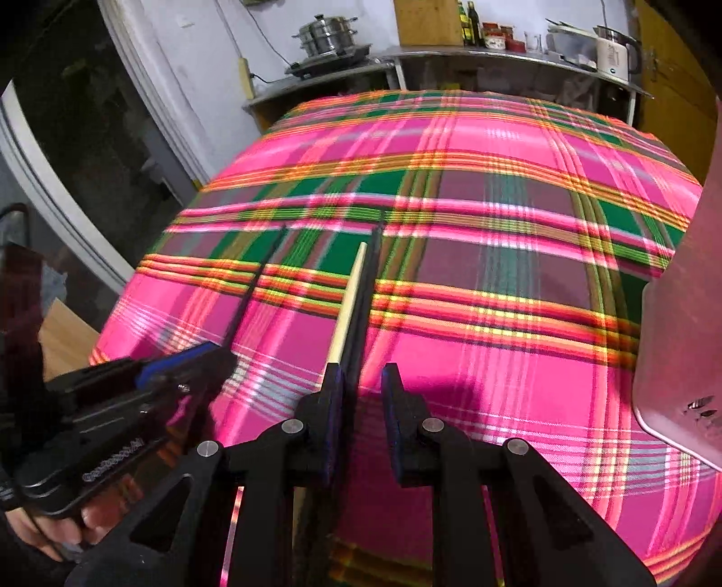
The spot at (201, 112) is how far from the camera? Close to 831 mm.
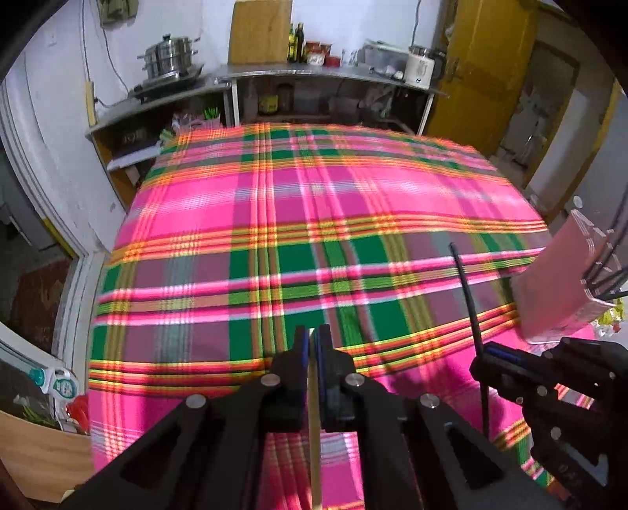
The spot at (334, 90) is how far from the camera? Close to 1127 mm.
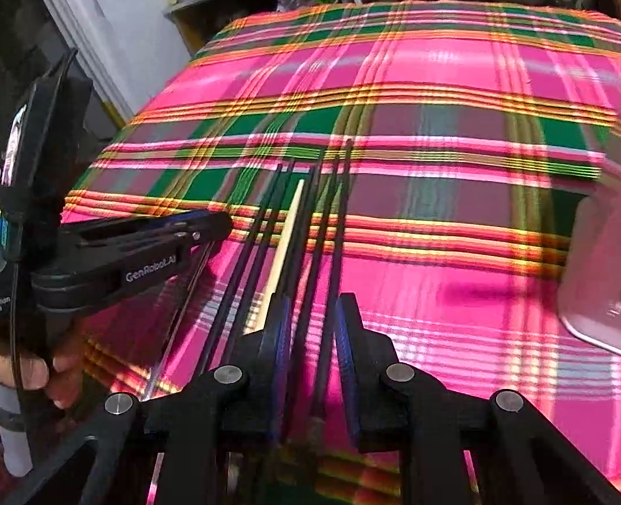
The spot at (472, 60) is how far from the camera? Close to 281 mm.
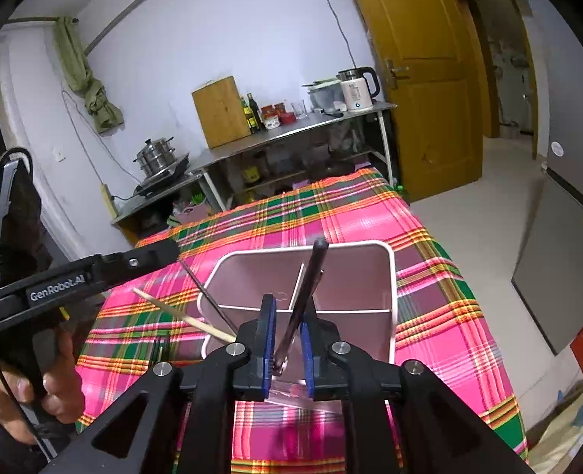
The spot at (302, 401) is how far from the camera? Close to 195 mm.
